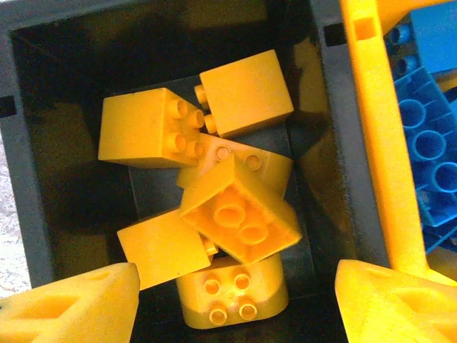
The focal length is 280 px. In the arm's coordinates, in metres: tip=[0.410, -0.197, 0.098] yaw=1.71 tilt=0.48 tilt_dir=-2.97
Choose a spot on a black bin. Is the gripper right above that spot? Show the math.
Black bin: pixel (22, 179)
Going straight down, the gripper lands at: (237, 251)
Error right in the image ≈ -0.076 m
Error up in the image ≈ 0.034 m
Image right, in the arm's axes = (cos(yaw), sin(yaw)) = (cos(1.71), sin(1.71)) = (-0.139, 0.990)
Image up, in the arm's axes = (-sin(yaw), cos(yaw)) = (-0.990, -0.139)
Move = error right × image right + error up × image up = -0.076 × (-0.139, 0.990) + 0.034 × (-0.990, -0.139) = (-0.023, -0.080) m
New position = tip + move = (0.410, -0.197) + (-0.023, -0.080) = (0.387, -0.277) m
Length of the move = √((-0.023)² + (-0.080)²) = 0.083 m
Lined up (within 0.02 m)? 0.083 ≥ 0.02, so no
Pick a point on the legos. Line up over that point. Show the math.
Legos: pixel (239, 217)
Going straight down, the gripper lands at: (237, 251)
Error right in the image ≈ 0.001 m
Error up in the image ≈ 0.016 m
Image right, in the arm's axes = (cos(yaw), sin(yaw)) = (cos(1.71), sin(1.71)) = (-0.139, 0.990)
Image up, in the arm's axes = (-sin(yaw), cos(yaw)) = (-0.990, -0.139)
Move = error right × image right + error up × image up = 0.001 × (-0.139, 0.990) + 0.016 × (-0.990, -0.139) = (-0.016, -0.001) m
New position = tip + move = (0.410, -0.197) + (-0.016, -0.001) = (0.394, -0.198) m
Length of the move = √((-0.016)² + (-0.001)²) = 0.016 m
Already lined up (within 0.02 m)? 0.016 < 0.02, so yes
